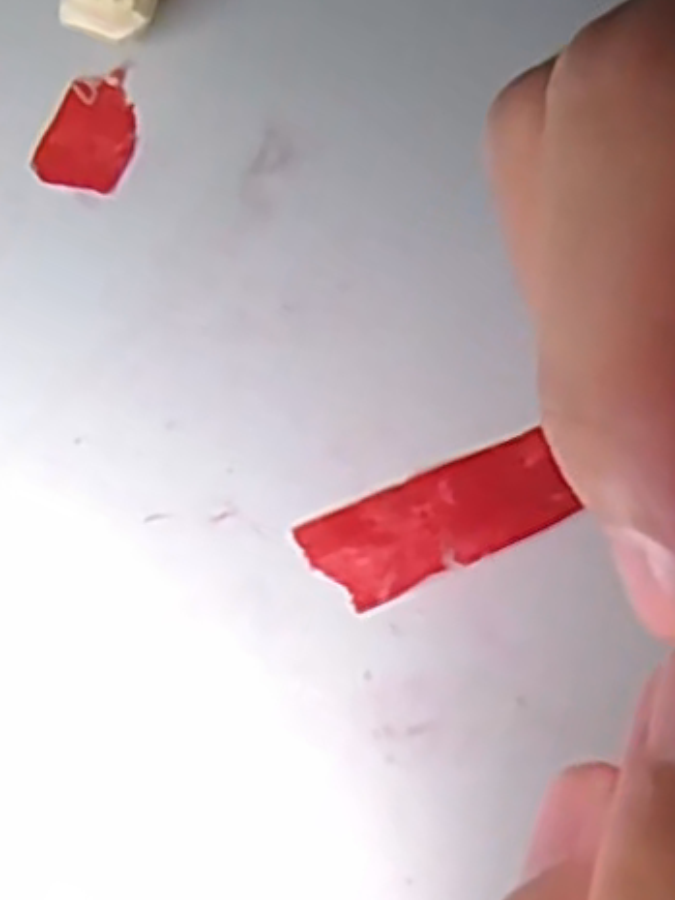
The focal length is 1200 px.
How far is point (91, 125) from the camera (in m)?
0.20
